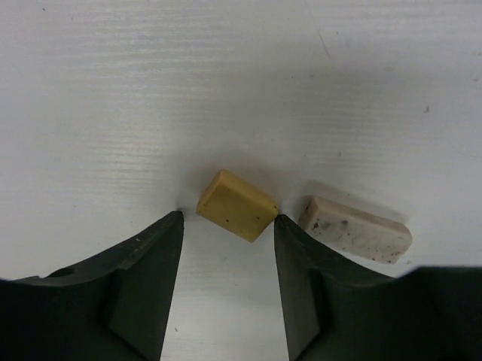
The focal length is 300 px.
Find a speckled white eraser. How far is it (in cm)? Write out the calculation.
Pixel: (352, 231)
Opposite edges: (302, 215), (407, 249)
Size in the image = sqrt((407 - 302)**2 + (249 - 215)**2) = 110 px
Actual size ~ 5.7 cm
Distance = focal length * actual size / size in the image = 300 * 5.7 / 110 = 15.5 cm
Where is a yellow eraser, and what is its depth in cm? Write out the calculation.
Pixel: (231, 203)
Opposite edges: (206, 188), (268, 225)
Size in the image = sqrt((268 - 206)**2 + (225 - 188)**2) = 72 px
Actual size ~ 3.4 cm
Distance = focal length * actual size / size in the image = 300 * 3.4 / 72 = 14.2 cm
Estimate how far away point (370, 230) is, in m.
0.14
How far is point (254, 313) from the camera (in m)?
0.19
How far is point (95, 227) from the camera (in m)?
0.15
